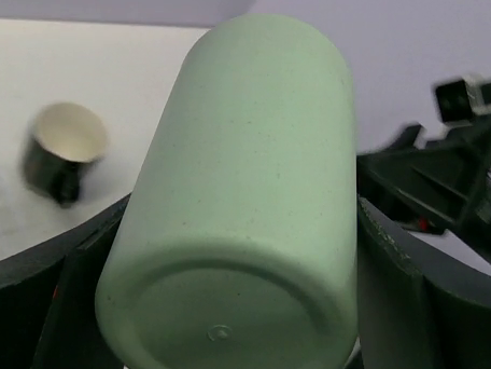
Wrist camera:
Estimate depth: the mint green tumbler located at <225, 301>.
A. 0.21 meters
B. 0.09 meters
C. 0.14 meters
B
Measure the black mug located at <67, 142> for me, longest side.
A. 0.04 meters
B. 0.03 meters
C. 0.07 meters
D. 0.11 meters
D
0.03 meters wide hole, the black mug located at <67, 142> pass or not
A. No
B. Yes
A
